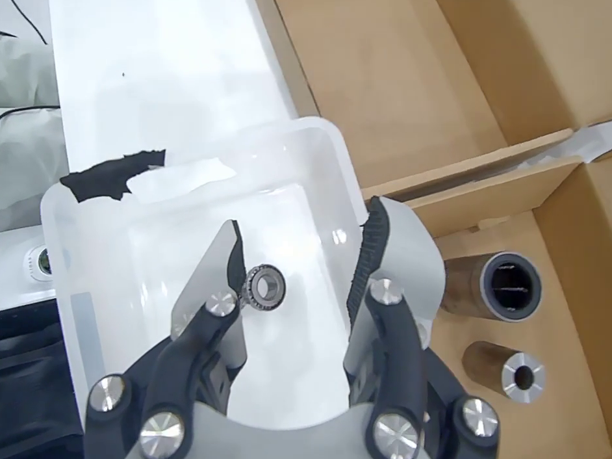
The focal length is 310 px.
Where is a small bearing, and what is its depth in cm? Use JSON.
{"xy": [266, 286], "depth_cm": 27.0}
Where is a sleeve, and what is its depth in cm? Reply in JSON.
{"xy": [488, 290], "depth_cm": 21.5}
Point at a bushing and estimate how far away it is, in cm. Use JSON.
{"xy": [505, 370], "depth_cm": 22.3}
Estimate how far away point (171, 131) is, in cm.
30.3
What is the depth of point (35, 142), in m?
0.448
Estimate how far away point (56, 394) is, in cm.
52.0
